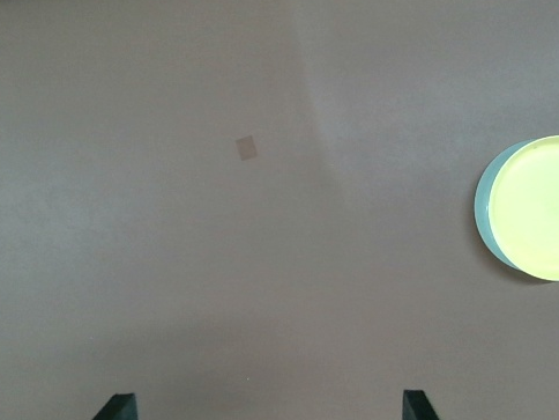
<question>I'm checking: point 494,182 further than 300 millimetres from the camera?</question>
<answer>yes</answer>
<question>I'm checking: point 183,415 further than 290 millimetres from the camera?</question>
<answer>yes</answer>
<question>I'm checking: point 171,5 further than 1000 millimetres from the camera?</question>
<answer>no</answer>
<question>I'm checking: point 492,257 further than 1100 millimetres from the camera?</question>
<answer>no</answer>
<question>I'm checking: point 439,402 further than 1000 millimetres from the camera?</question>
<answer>no</answer>
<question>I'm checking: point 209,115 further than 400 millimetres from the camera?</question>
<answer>yes</answer>
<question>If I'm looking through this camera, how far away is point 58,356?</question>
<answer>Roughly 632 millimetres from the viewpoint.</answer>
